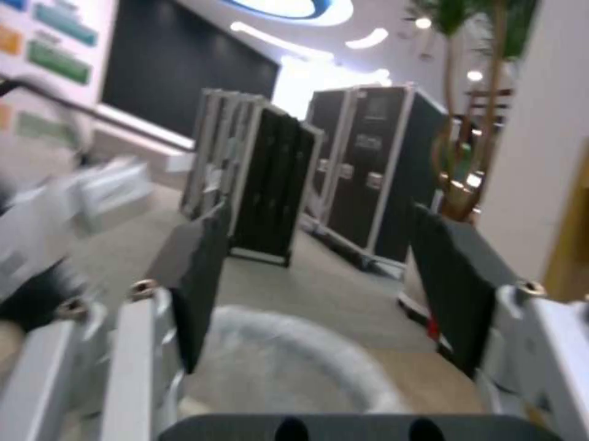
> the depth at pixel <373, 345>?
1.24 m.
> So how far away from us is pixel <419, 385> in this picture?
1.09 m.
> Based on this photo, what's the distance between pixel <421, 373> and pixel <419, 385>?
0.11 m.
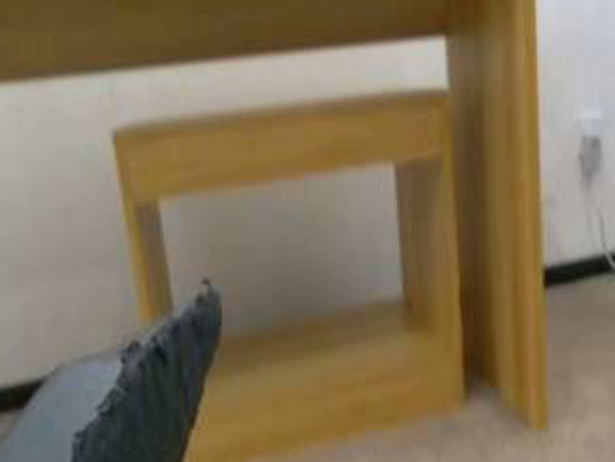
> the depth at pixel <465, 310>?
1.38 m.
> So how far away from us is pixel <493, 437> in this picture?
1.09 m.
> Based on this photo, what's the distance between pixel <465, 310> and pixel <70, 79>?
0.99 m.
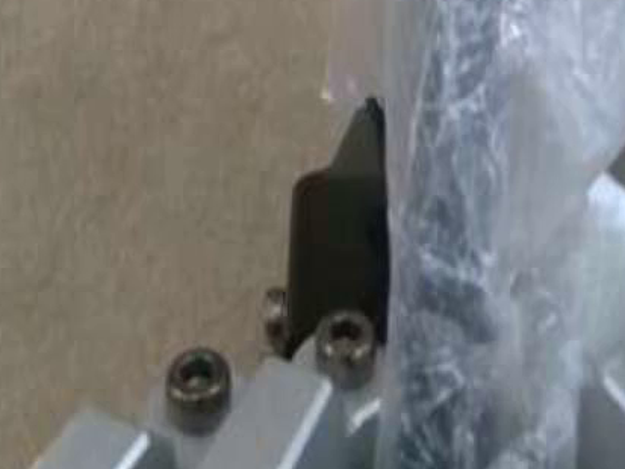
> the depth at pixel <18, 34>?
0.45 m.
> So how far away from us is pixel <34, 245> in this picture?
0.42 m.
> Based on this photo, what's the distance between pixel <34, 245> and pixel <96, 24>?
0.11 m.
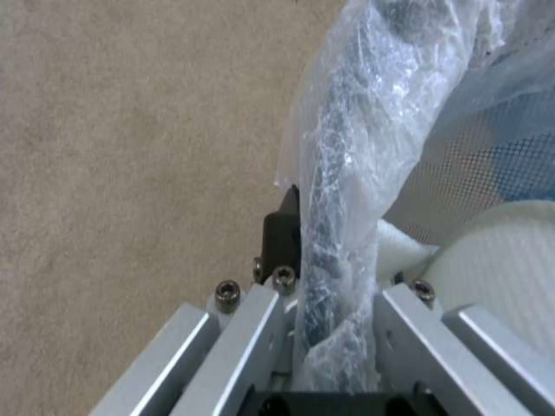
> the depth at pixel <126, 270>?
0.40 m.
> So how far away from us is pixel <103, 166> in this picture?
0.45 m.
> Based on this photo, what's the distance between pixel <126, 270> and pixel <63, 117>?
0.23 m.
